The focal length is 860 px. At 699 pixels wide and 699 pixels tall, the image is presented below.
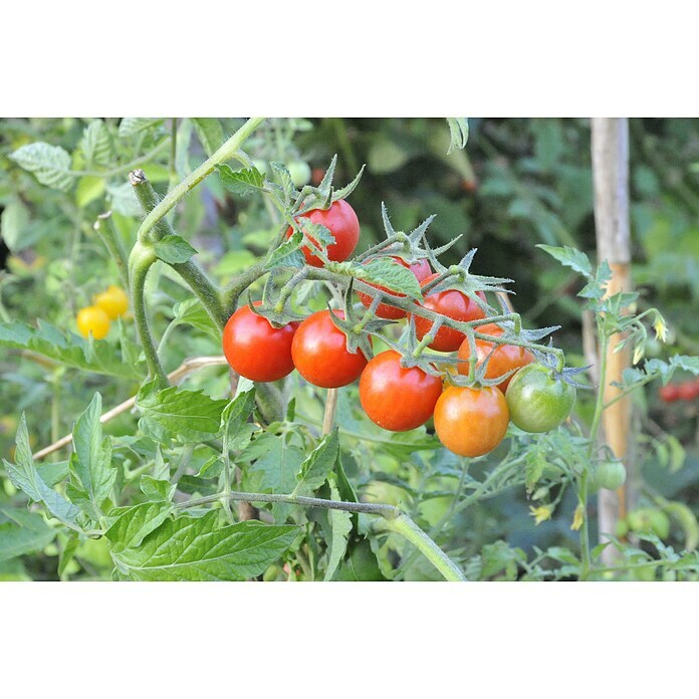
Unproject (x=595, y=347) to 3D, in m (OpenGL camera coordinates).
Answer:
(0.33, 0.00, -1.13)

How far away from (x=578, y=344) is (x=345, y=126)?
0.82 metres

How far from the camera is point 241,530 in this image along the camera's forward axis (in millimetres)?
425

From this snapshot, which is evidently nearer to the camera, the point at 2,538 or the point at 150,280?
the point at 2,538

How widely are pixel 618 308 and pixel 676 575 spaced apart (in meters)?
0.32

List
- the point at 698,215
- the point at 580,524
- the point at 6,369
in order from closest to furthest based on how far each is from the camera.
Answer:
1. the point at 580,524
2. the point at 6,369
3. the point at 698,215

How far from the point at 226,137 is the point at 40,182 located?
0.37m

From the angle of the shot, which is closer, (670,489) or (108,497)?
(108,497)

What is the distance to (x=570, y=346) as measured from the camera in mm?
2188

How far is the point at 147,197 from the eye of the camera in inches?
17.8

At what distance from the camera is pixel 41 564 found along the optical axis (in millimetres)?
1183

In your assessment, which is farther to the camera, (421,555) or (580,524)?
(580,524)

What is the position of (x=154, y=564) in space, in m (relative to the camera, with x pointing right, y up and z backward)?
(-0.10, -0.11, -0.42)

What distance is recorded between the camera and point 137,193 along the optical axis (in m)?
0.45

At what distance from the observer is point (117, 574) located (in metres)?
0.45

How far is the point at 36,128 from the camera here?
120 cm

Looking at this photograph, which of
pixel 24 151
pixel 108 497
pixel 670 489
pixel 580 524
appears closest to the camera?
pixel 108 497

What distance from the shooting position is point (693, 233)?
218 cm

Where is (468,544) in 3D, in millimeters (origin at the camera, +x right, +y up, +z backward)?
(176, -289, -1269)

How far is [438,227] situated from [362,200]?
20cm

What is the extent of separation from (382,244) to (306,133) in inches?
63.6

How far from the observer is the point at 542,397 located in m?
0.42

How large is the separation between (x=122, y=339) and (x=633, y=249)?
2.01 metres
